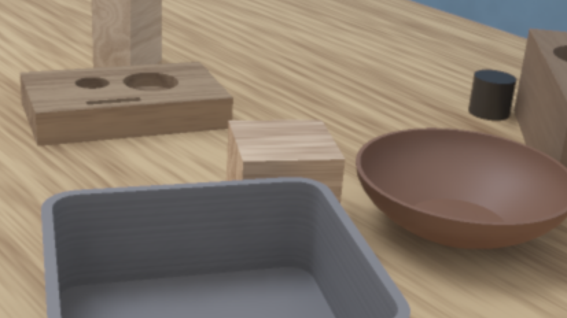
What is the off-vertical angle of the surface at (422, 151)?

37 degrees.

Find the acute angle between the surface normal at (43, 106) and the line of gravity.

2 degrees.

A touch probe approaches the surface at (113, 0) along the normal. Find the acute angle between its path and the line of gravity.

90 degrees.

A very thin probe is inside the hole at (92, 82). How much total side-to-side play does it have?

2 cm.

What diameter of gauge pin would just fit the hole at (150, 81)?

3 cm.

